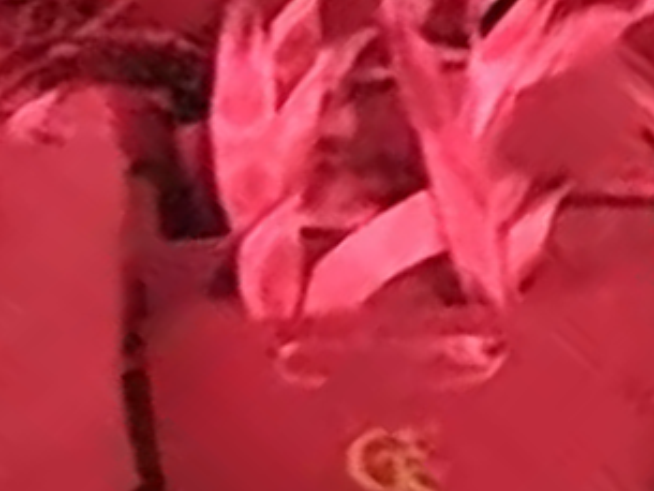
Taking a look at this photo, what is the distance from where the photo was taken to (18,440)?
485 mm

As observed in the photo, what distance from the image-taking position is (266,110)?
0.51 meters

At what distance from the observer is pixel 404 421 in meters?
0.48

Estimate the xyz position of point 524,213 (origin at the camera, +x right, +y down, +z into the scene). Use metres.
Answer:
(0.057, -0.009, 0.479)

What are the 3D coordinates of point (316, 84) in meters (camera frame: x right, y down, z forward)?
(-0.003, -0.048, 0.508)

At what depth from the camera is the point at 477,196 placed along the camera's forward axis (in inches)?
18.98

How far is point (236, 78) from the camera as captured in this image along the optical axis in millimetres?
521

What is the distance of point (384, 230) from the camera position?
1.573 ft

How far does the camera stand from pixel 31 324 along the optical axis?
48.3 centimetres

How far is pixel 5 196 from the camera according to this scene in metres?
0.48

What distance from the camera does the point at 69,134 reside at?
48.6cm
